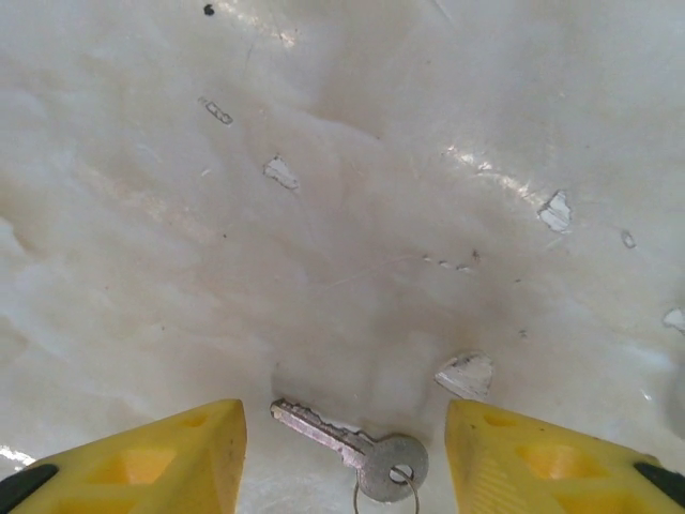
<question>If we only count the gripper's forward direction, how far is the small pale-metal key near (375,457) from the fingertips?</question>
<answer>0.3in.</answer>
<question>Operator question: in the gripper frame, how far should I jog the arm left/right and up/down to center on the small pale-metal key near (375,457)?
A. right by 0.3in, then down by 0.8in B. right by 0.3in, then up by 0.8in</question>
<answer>A.</answer>
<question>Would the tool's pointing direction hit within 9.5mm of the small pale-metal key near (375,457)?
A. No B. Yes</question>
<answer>A.</answer>
